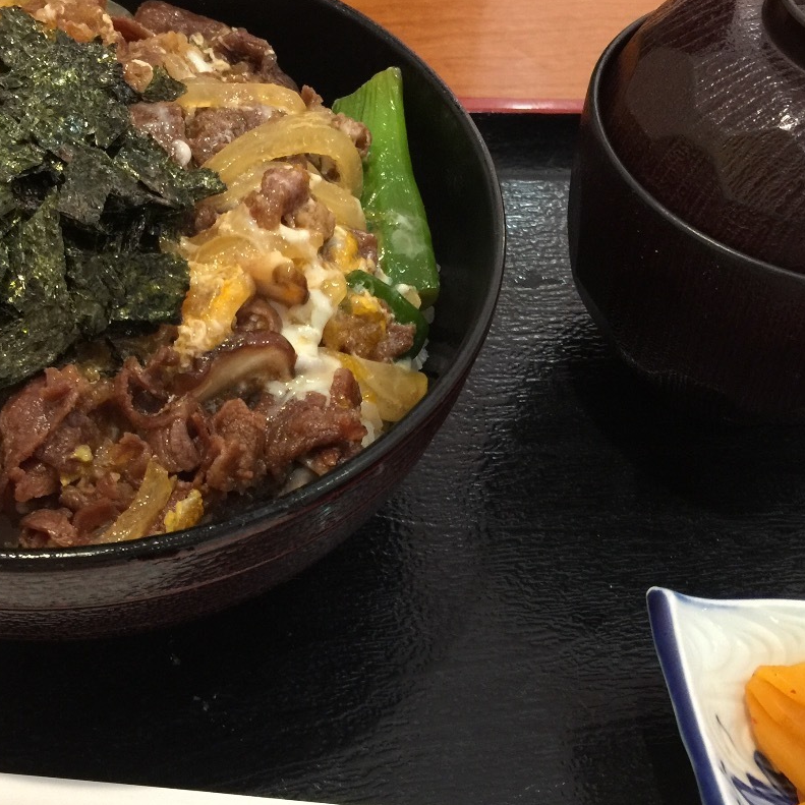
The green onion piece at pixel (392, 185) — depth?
27.7cm

